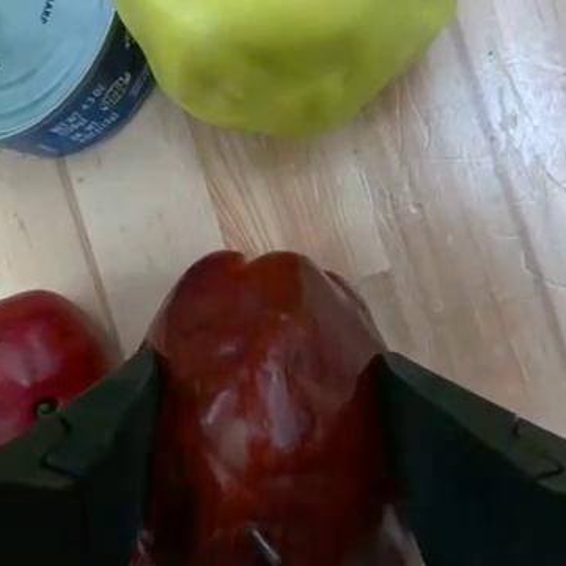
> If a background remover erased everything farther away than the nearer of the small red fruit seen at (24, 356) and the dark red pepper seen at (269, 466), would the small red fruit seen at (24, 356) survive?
no
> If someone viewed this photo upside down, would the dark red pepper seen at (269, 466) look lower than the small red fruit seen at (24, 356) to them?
no
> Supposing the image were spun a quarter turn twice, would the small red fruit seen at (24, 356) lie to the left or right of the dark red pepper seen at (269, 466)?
right
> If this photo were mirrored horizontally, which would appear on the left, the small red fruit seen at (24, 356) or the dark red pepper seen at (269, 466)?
the dark red pepper
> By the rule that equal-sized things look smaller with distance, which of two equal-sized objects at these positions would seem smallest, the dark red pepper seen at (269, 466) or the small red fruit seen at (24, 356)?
the small red fruit
